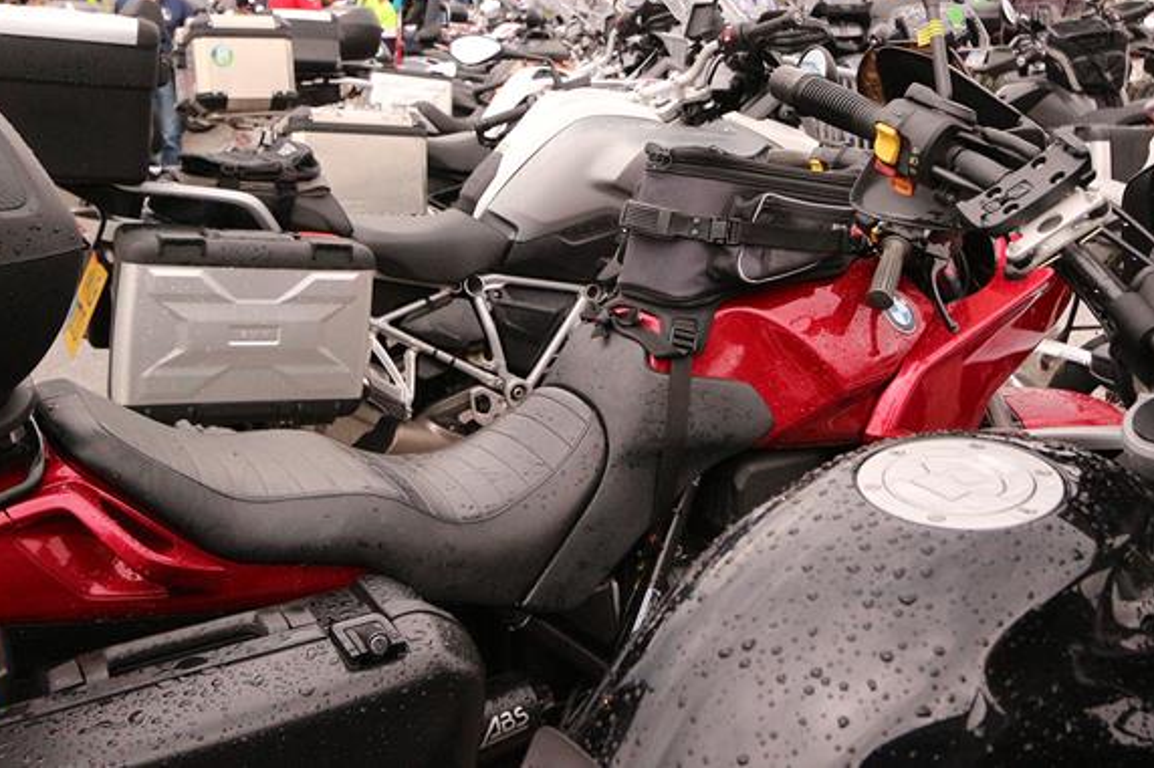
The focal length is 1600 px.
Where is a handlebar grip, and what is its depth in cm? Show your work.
Pixel: (826, 101)
Opposite edges: (771, 75), (878, 121)
Size in pixels = sqrt((878 - 771)^2 + (121 - 75)^2) = 116 px
Real size: about 10.7 cm
Depth = focal length * real size / size in pixels = 1600 * 10.7 / 116 = 147.6 cm
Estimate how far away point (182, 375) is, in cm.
189.7
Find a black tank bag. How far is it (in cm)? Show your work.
Pixel: (717, 252)
Opposite edges: (656, 506), (781, 168)
Size in pixels = sqrt((781 - 656)^2 + (506 - 168)^2) = 360 px
Real size: about 35.7 cm
Depth = focal length * real size / size in pixels = 1600 * 35.7 / 360 = 158.7 cm
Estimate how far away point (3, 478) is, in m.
1.171
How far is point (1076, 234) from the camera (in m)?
1.086
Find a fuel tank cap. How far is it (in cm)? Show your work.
Pixel: (961, 482)
Opposite edges: (856, 476), (1064, 488)
Size in pixels = sqrt((1064 - 856)^2 + (488 - 476)^2) = 208 px
Real size: about 14.0 cm
Depth = focal length * real size / size in pixels = 1600 * 14.0 / 208 = 107.7 cm
